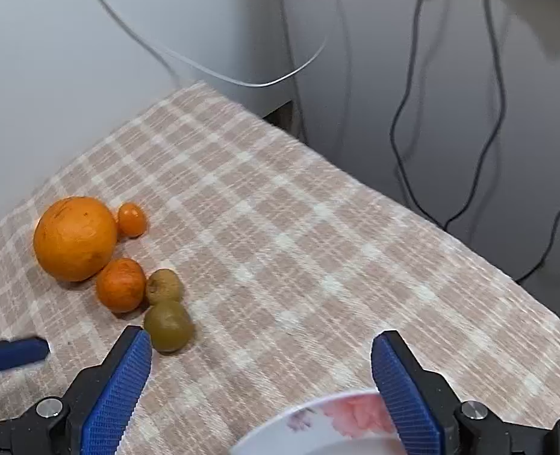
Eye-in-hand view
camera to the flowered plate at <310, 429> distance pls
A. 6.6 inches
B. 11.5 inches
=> A.
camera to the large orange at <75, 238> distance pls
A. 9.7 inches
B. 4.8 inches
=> A.
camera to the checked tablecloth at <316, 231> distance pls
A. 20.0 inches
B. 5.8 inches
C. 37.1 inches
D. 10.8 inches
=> D.
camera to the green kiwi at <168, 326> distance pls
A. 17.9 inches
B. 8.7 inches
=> B.
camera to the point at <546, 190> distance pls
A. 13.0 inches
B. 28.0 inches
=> A.
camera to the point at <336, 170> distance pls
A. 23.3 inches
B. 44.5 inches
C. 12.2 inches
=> C.
